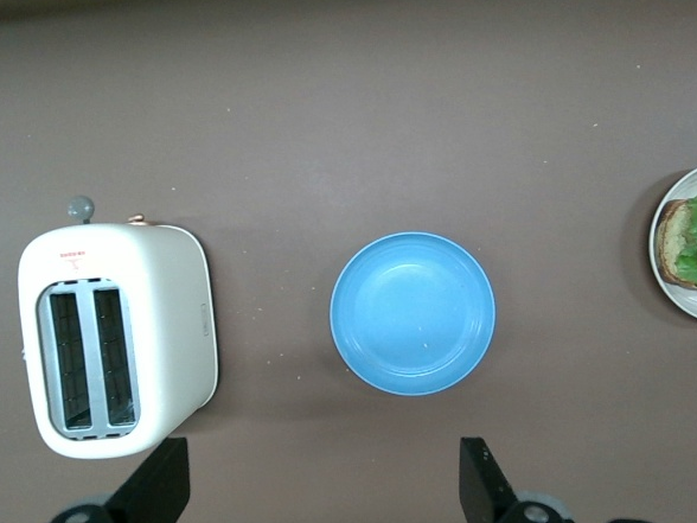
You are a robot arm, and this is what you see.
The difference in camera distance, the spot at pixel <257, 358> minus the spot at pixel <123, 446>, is 162 millimeters.
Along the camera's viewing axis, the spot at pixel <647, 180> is 560 millimeters out.
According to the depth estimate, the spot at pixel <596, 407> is 569 millimeters from the camera.
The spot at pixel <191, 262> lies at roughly 527 millimeters from the camera.
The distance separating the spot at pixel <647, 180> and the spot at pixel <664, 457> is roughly 350 millimeters.
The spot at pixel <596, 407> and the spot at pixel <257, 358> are 434 millimeters apart.
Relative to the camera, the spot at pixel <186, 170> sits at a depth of 580 millimeters.
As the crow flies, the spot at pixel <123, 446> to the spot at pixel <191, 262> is 202 millimeters.
